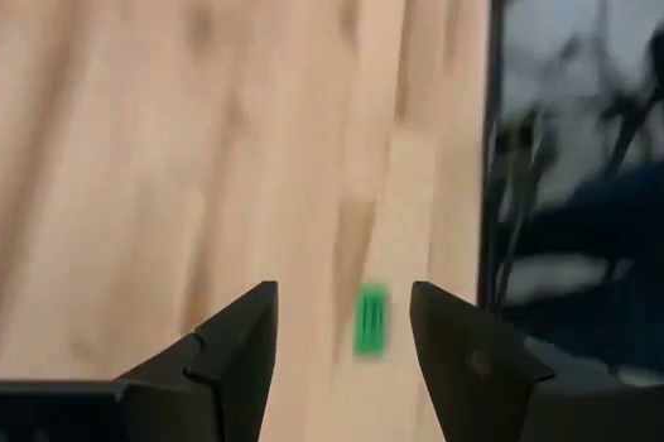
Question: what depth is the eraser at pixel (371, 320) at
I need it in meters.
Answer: 0.301 m

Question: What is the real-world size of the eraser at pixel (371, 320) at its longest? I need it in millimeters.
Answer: 53 mm

